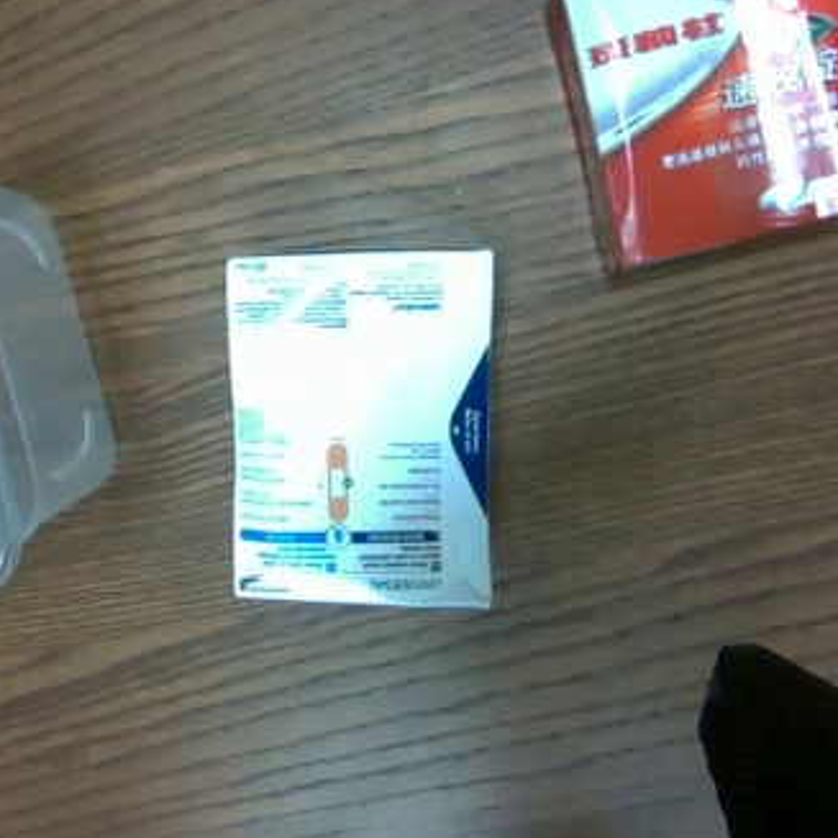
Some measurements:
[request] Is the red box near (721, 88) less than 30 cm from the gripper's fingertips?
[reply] Yes.
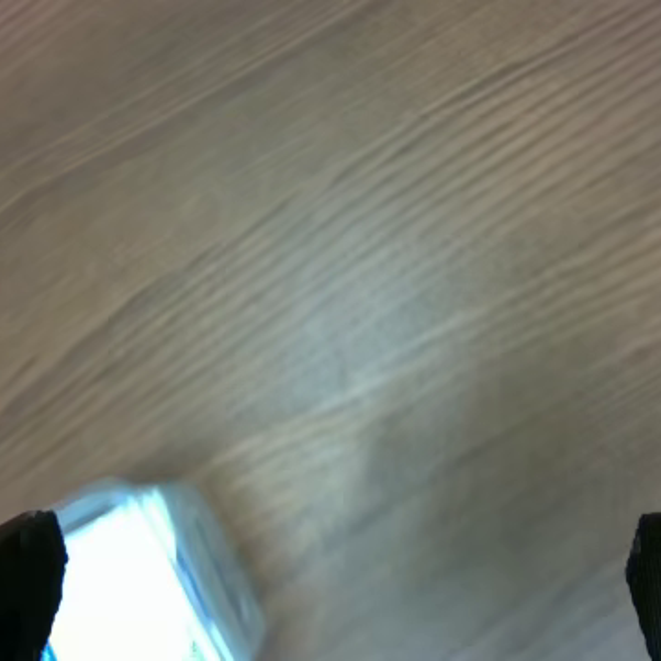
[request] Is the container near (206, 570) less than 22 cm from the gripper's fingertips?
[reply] No.
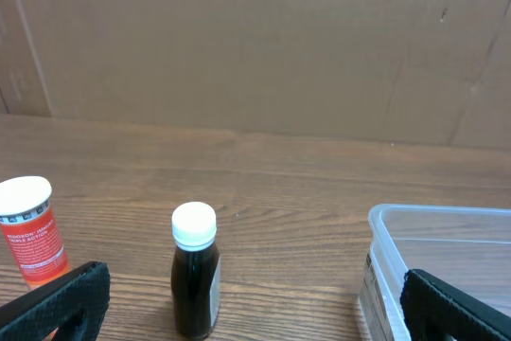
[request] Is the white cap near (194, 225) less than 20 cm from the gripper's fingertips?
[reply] Yes.
